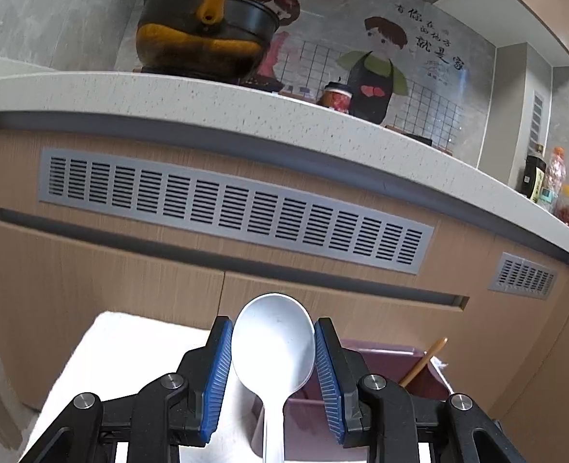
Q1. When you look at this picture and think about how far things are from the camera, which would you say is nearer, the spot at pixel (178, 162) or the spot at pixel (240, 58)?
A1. The spot at pixel (178, 162), I think.

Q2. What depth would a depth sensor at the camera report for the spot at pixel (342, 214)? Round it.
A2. The camera is 39 cm from the spot at pixel (342, 214).

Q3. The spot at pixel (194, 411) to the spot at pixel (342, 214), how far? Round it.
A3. Straight line: 35 cm.

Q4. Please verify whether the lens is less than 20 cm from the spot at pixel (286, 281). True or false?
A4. false

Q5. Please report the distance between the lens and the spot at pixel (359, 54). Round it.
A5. Estimated at 84 cm.

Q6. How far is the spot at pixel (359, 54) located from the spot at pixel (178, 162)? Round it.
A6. roughly 80 cm

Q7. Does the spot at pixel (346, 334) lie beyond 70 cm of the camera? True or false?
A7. false

